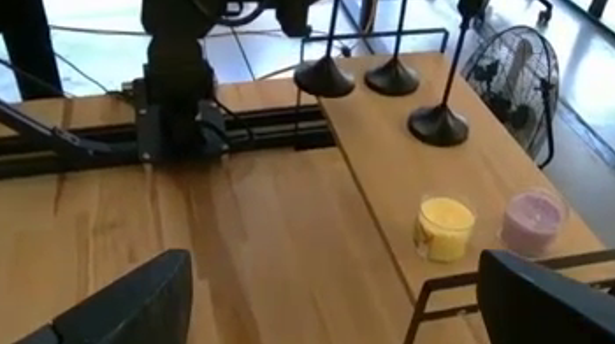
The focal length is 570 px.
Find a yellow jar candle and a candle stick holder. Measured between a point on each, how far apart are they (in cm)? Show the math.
Yellow jar candle: at (443, 227), depth: about 48.7 cm
Candle stick holder: at (392, 81), depth: about 70.3 cm
Offset in the image plane: about 16.0 cm
Depth offset = 70.3 - 48.7 = 21.6 cm
Straight-line distance = sqrt(offset in the image plane^2 + depth offset^2) = sqrt(16.0^2 + 21.6^2) = 26.9 cm
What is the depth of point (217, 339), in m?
0.597
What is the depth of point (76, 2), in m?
2.936
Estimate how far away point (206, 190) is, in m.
0.771
